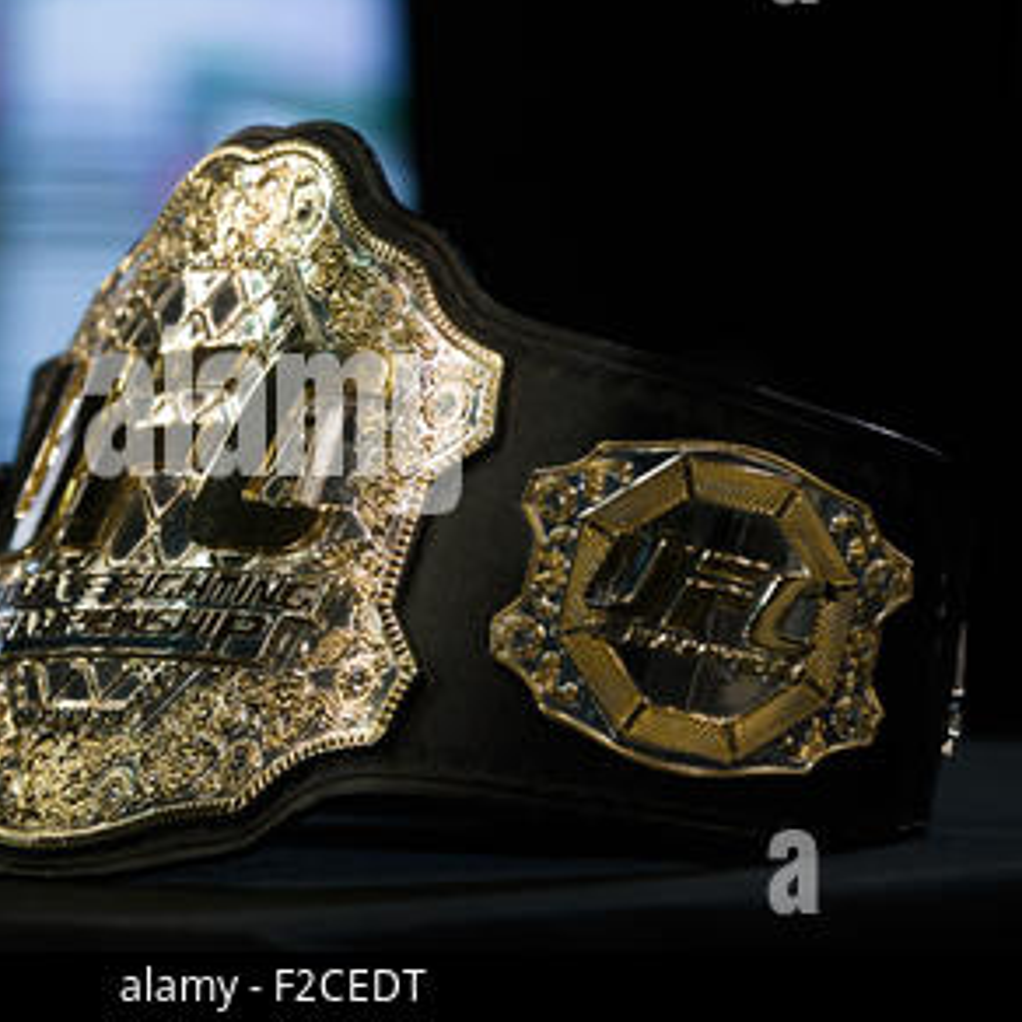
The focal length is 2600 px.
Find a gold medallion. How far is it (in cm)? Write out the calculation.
Position in the image: (211, 551)
Opposite edges: (57, 845), (344, 180)
Span in pixels = sqrt((344 - 57)^2 + (845 - 180)^2) = 724 px
Physical span: about 29.1 cm
Distance from the camera = focal length * physical span / span in pixels = 2600 * 29.1 / 724 = 104.5 cm
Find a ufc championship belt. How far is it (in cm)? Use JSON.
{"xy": [421, 558], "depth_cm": 101.0}
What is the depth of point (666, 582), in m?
1.00
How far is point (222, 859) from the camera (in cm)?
99.9
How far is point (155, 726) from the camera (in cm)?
101.7
